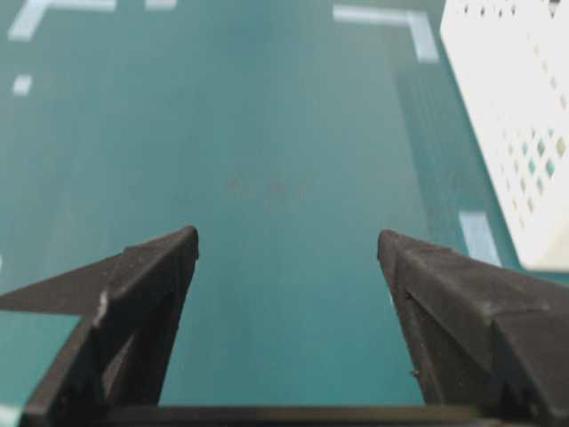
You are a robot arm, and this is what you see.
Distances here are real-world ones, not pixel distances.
Operator: Please estimate how far the spot at pixel <243, 366> lies from the spot at pixel <131, 174>.
Robot: 151 mm
Operator: Find which of the spot at pixel <221, 237> and the spot at pixel <249, 374> lies farther from the camera.
Robot: The spot at pixel <221, 237>
Operator: Can you tell how far the spot at pixel <265, 195> is from the camera?
Robot: 370 mm
Operator: the depth at the spot at pixel <243, 366>?
Robot: 293 mm
Operator: Depth reading at the spot at pixel <131, 174>?
Robot: 370 mm
Operator: What's the z-distance of the spot at pixel <348, 73> from the camera?
Robot: 463 mm
Operator: please estimate depth for the spot at pixel <304, 29>
Robot: 498 mm
Operator: Measure the spot at pixel <348, 73> to the spot at pixel <221, 237>, straight line.
Robot: 196 mm
